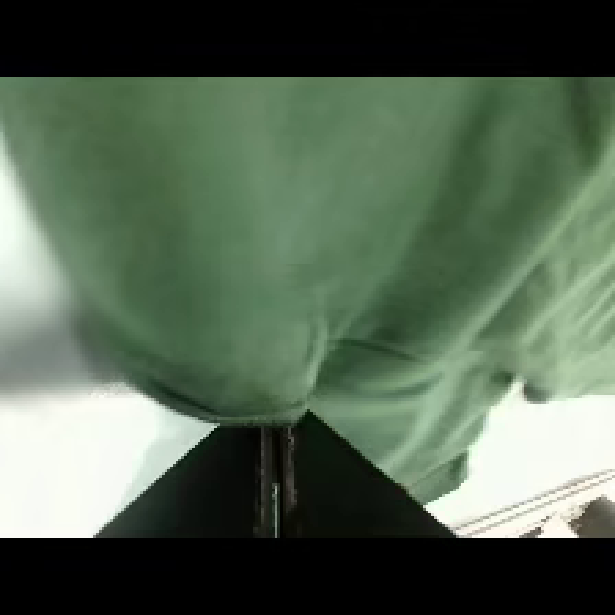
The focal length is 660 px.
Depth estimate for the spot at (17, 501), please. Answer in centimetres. 15
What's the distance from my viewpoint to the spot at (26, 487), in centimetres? 15
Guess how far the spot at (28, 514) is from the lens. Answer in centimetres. 16
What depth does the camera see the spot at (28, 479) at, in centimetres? 15
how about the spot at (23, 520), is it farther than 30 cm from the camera No
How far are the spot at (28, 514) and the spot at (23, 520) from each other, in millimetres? 2
